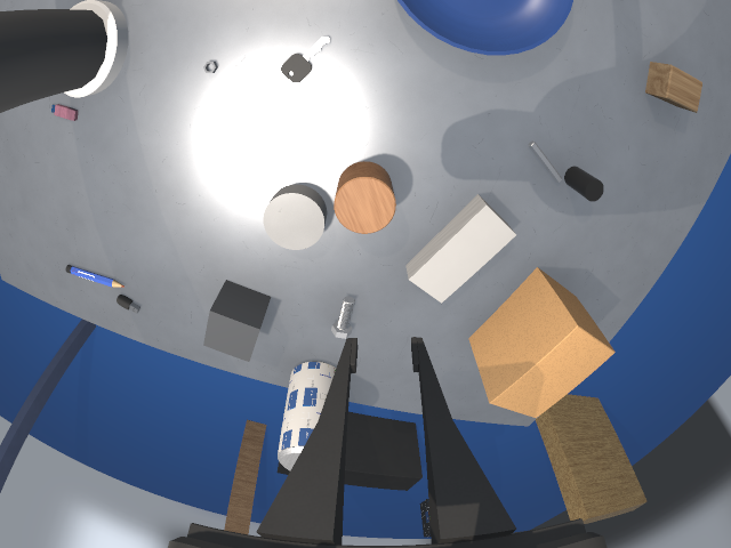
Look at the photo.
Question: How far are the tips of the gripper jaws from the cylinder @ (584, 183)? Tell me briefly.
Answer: Measured from the fingertips, the cylinder @ (584, 183) is 9.1 inches away.

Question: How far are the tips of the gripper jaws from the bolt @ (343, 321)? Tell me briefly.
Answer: Measured from the fingertips, the bolt @ (343, 321) is 8.4 inches away.

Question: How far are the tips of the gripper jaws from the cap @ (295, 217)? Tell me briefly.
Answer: Measured from the fingertips, the cap @ (295, 217) is 6.7 inches away.

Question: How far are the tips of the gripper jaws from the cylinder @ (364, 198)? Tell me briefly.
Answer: Measured from the fingertips, the cylinder @ (364, 198) is 5.3 inches away.

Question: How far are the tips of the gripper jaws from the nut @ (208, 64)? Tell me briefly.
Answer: Measured from the fingertips, the nut @ (208, 64) is 9.8 inches away.

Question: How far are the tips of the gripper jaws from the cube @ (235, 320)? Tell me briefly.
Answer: Measured from the fingertips, the cube @ (235, 320) is 8.1 inches away.

